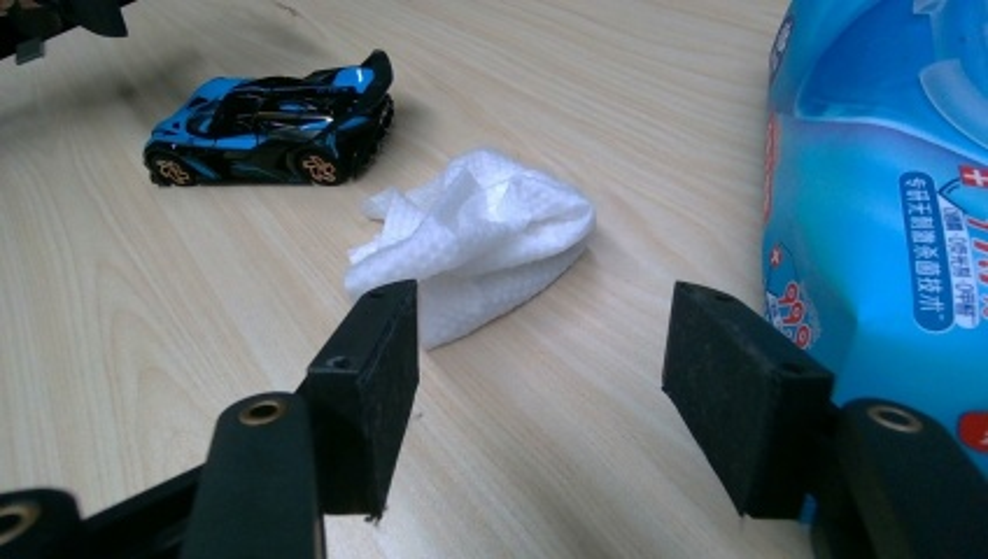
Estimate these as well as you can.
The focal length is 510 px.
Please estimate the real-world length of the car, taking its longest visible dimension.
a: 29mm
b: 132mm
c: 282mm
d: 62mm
b
